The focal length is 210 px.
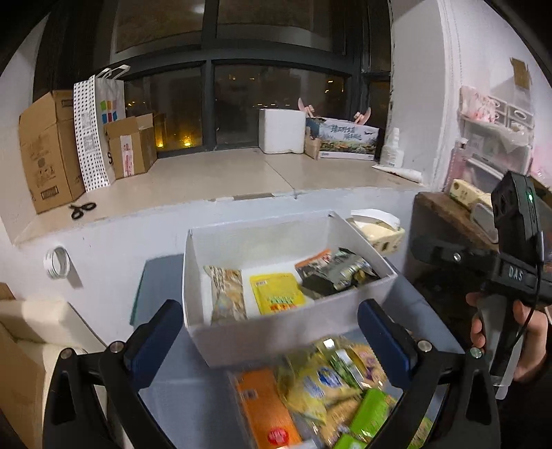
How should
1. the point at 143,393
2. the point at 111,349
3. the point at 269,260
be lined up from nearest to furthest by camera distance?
the point at 111,349, the point at 143,393, the point at 269,260

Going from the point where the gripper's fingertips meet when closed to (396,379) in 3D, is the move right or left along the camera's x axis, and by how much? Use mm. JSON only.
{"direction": "right", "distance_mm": 50}

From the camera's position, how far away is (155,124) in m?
0.738

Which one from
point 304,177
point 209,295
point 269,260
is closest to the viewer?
point 209,295

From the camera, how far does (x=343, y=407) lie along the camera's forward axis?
20.2 centimetres

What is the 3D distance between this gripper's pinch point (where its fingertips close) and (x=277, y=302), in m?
0.244

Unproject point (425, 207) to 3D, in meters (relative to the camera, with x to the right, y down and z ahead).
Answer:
(0.589, -0.123, 0.658)

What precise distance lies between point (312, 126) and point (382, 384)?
32.46 inches

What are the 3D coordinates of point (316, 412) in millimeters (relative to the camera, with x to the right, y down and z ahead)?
(51, 202, 182)

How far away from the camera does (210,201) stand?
1.443 ft

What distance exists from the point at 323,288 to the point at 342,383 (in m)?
0.166

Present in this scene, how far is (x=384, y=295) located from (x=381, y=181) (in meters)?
0.463

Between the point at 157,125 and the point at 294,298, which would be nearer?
the point at 294,298

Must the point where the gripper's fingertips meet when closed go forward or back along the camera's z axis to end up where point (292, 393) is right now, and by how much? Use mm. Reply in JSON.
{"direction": "forward", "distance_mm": 69}

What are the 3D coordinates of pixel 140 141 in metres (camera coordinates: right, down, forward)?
(-0.447, -0.331, 0.565)

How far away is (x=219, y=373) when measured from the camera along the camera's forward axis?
26.0 cm

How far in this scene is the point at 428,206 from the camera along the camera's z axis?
564 millimetres

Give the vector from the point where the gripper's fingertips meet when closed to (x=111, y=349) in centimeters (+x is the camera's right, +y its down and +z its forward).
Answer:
(-6.5, 1.0, -7.2)

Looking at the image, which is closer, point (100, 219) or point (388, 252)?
point (100, 219)

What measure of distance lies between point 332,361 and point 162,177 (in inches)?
25.46

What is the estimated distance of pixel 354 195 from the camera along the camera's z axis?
0.536 meters

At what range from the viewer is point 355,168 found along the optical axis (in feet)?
2.287

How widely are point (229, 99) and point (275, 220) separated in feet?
2.374

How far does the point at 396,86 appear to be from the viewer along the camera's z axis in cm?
60.0

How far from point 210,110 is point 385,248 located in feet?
2.777

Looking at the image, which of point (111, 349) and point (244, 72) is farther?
point (244, 72)

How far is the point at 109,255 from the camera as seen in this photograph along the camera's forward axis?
1.376 ft
